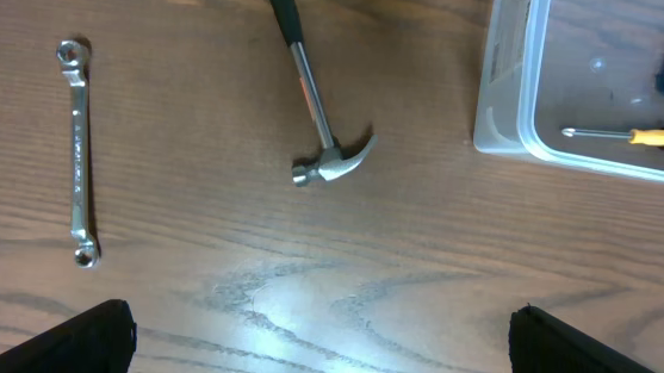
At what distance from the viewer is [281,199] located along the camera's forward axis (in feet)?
0.950

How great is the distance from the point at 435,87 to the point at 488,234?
117 mm

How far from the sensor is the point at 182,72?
0.287 meters

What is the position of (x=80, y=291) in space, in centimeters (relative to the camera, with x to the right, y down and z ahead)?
(-19.0, 7.9, 28.5)

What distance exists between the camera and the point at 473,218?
0.964 ft

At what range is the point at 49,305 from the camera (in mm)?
284

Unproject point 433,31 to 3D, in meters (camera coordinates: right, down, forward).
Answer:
(0.076, -0.117, 0.293)

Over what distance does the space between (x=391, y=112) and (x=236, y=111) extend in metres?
0.116

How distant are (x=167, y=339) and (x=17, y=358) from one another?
250mm

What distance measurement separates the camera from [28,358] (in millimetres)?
64

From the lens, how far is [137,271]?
0.286 m

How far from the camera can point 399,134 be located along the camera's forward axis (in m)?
0.292

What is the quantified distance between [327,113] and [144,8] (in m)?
0.158

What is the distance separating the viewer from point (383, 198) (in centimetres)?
29.2

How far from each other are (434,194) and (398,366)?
132mm

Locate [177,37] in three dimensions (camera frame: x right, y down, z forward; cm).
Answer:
(-11.6, -11.2, 28.7)

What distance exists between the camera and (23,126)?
0.928ft

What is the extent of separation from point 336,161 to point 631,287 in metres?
0.245
